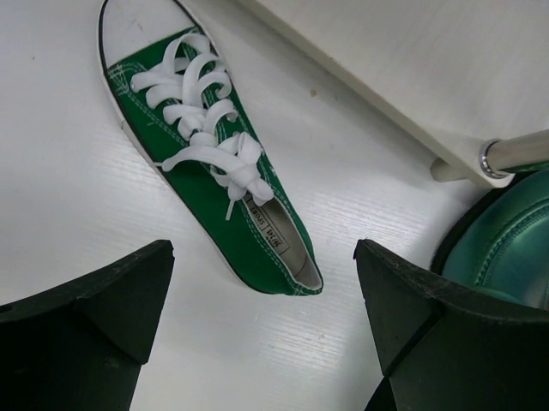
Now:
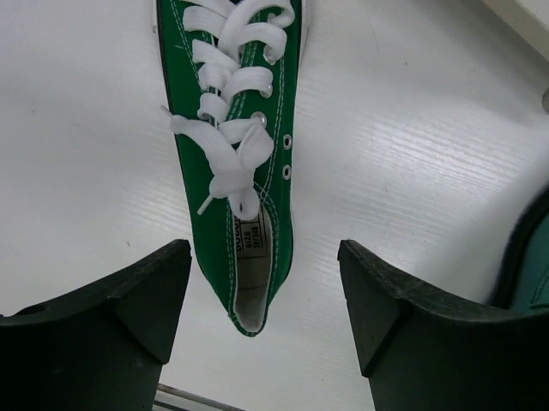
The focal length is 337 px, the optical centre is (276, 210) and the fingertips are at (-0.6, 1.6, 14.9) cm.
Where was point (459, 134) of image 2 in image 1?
[377, 198]
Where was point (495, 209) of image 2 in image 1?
[413, 254]
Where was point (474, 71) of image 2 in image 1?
[381, 152]
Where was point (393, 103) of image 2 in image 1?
[326, 176]
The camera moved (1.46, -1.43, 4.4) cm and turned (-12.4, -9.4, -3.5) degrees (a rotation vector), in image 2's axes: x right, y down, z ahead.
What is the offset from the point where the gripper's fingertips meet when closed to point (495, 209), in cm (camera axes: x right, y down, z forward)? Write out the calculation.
In image 1: (413, 254)
Lens distortion: small
With the camera's turn undone = (413, 254) rotated by (12.4, 9.4, 3.5) degrees = (480, 192)
Parallax in y = 192 - 209 = -17 px
Pixels from centre = 192 - 210 = -18 px
Depth = (focal length × move down - pixels from centre × move ahead) / parallax = (337 × (-1.43) - (-18) × 4.4) / (-17) = (-481.91 - (-79.2)) / (-17) = -402.71 / (-17) = 23.7 cm
Right of the camera ≈ 15.6 cm
Down from the camera ≈ -0.1 cm
From the fingertips = (right, down, depth) - fingertips = (15.6, -0.1, 23.7) - (-0.6, 1.6, 14.9) = (16.2, -1.7, 8.8) cm
Between the fingers? no
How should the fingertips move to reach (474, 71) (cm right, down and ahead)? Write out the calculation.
In image 1: (381, 152)
Lens distortion: small, but the shift is too small to rely on once the turn is undone
Depth ≈ 22.2 cm
Right of the camera ≈ 13.2 cm
Down from the camera ≈ -9.3 cm
From the fingertips = (right, down, depth) - fingertips = (13.2, -9.3, 22.2) - (-0.6, 1.6, 14.9) = (13.8, -10.9, 7.3) cm
Between the fingers? no
